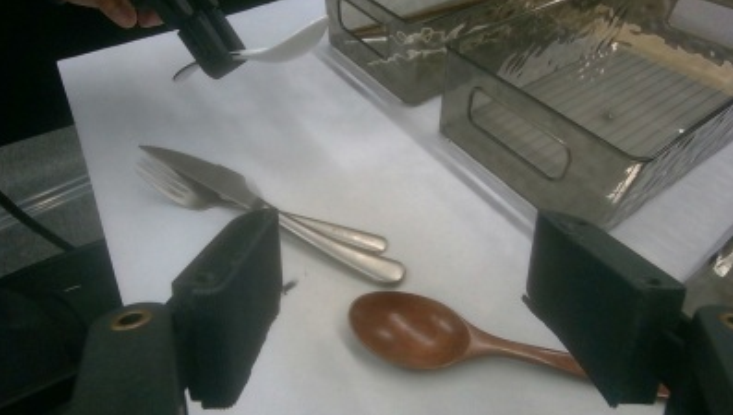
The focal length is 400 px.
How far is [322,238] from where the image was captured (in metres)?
0.268

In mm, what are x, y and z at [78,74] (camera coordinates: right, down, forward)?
(-302, -140, 419)

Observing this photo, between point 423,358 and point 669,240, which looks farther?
point 669,240

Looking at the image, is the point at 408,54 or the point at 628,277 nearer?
the point at 628,277

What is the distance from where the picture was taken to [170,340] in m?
0.060

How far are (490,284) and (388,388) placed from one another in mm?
87

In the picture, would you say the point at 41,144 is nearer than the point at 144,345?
No

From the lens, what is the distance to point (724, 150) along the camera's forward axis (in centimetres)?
31.0

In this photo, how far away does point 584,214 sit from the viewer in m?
0.244

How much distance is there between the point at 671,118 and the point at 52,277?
58.2 centimetres

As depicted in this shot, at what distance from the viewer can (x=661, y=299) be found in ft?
0.219

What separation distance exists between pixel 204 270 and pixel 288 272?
0.188 m

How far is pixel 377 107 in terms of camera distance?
364mm

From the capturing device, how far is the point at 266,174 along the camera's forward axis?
315mm

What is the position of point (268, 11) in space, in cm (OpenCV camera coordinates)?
(-12.1, -24.2, 49.4)

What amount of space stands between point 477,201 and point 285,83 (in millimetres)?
225

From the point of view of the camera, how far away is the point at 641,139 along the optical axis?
0.320 m
